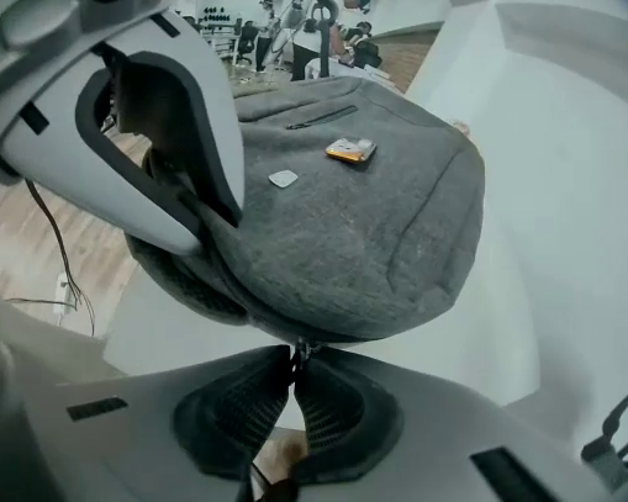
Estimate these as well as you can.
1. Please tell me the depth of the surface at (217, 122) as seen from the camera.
2.7 in
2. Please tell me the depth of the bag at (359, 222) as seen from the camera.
5.9 in
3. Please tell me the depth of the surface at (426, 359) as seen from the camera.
5.7 in
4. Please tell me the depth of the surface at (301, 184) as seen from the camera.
6.0 in
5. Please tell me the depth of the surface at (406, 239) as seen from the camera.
5.7 in
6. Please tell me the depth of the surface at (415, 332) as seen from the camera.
6.2 in
